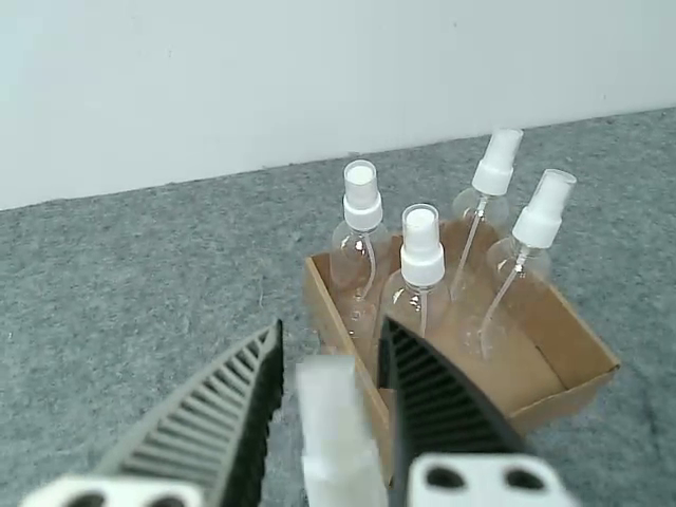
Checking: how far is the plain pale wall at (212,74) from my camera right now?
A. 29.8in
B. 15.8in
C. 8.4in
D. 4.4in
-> B.
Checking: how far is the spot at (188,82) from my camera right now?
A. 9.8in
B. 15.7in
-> B.
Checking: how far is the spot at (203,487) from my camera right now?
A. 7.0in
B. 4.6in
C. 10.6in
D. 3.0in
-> D.
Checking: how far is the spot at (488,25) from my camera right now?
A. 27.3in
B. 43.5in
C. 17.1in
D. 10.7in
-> C.
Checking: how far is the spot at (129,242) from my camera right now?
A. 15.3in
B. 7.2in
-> A.
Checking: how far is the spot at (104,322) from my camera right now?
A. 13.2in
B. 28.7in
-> A.
